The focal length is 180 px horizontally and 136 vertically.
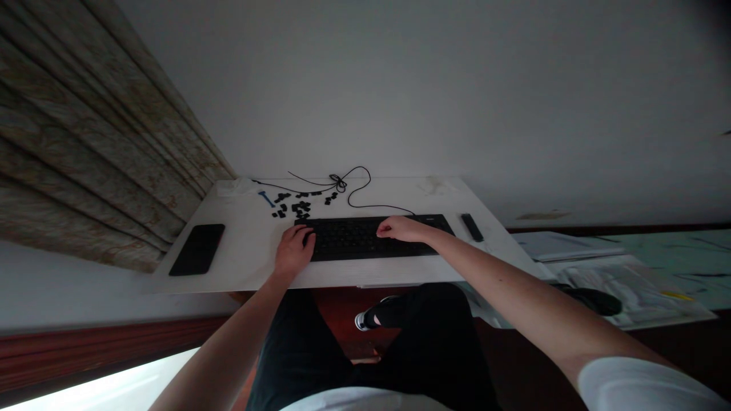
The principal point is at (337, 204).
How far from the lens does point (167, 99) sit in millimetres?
358

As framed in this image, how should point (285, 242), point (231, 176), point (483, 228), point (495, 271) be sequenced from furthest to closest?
point (231, 176)
point (483, 228)
point (285, 242)
point (495, 271)

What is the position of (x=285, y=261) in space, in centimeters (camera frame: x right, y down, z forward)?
(-10.6, 15.4, 36.3)

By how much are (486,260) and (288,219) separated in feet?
1.444

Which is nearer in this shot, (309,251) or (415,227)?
(415,227)

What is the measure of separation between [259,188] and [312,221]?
248mm

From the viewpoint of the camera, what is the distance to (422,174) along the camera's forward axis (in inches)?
25.11

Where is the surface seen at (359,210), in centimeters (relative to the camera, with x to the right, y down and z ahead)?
(6.6, 2.3, 52.9)

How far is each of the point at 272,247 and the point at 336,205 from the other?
0.233 meters

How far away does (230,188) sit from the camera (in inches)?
22.33

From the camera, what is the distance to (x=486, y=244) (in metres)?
0.457

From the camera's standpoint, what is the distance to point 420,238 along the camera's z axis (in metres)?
0.337

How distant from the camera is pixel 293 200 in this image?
558 mm

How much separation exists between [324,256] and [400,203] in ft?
1.031

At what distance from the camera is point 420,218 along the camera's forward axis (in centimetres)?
49.9

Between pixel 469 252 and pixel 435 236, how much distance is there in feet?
0.189

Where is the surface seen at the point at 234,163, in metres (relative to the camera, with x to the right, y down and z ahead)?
(-0.343, -0.181, 0.589)

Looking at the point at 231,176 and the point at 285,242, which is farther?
the point at 231,176

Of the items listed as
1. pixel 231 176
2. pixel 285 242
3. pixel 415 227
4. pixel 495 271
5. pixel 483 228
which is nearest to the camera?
pixel 495 271

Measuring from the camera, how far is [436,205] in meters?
0.551

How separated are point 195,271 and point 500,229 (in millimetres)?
781

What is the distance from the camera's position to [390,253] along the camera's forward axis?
1.396 feet

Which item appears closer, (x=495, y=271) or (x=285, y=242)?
(x=495, y=271)
